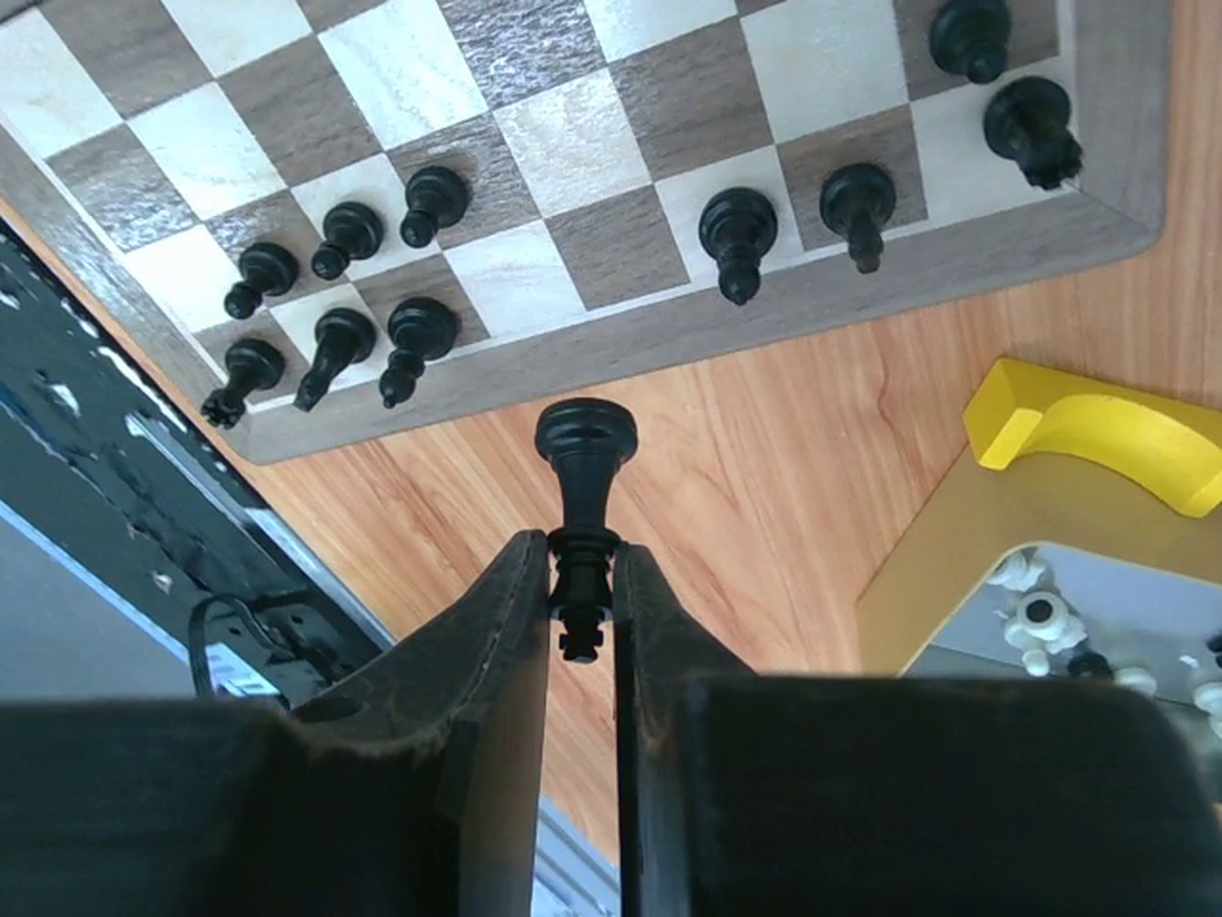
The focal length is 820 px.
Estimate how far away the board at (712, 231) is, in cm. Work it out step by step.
Physical span ≈ 30.1 cm
Edge pixels: (37, 231), (1159, 231)
Span in the image = 1159 − 37 = 1122 px
Distance from the camera = focal length × physical span / span in the image = 820 × 30.1 / 1122 = 22.0 cm
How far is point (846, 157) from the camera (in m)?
0.193
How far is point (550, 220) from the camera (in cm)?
21.3
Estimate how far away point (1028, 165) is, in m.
0.164
